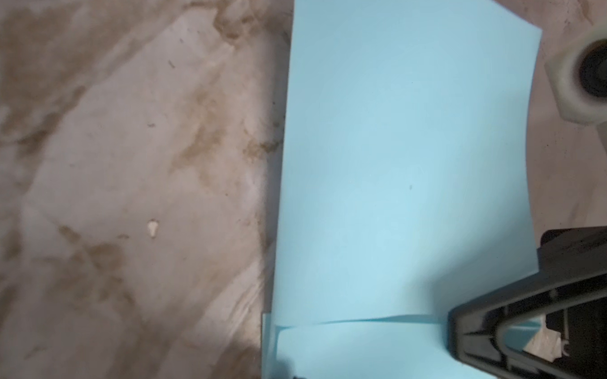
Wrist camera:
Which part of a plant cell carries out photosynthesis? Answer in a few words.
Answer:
The chloroplast
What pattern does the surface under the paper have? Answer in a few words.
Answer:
Brown and cream marbling
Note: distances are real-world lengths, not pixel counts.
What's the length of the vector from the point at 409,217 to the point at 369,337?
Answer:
1.6 inches.
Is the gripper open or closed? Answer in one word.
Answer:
Open
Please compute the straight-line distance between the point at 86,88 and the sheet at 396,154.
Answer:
3.5 inches.
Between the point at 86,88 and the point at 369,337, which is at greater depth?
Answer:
The point at 369,337.
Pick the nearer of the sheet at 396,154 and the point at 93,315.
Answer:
The point at 93,315.
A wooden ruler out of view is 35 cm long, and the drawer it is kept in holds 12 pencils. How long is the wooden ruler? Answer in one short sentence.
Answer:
The wooden ruler is 35 cm long.
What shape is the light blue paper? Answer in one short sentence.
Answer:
The light blue paper is roughly rectangular.
